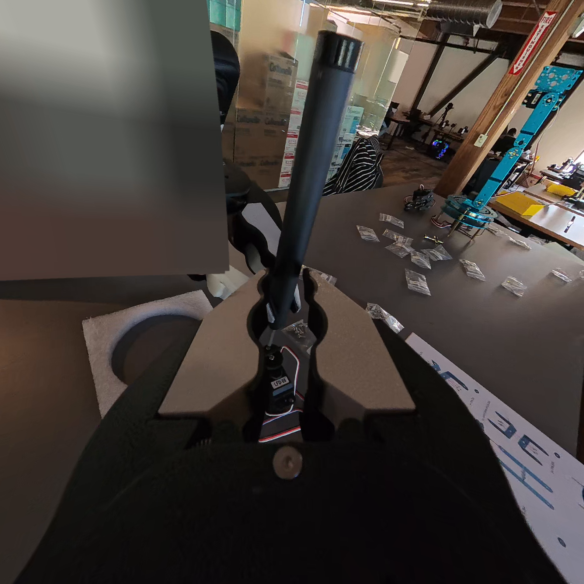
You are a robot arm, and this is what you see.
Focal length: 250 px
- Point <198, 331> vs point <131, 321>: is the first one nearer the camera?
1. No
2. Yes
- 2
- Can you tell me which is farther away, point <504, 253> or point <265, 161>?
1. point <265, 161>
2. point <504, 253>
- 1
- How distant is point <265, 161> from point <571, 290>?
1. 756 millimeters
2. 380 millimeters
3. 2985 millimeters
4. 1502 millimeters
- 3
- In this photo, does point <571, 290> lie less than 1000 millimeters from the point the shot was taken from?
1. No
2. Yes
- 2
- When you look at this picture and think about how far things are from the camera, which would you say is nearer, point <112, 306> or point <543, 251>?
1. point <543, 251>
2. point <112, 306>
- 2
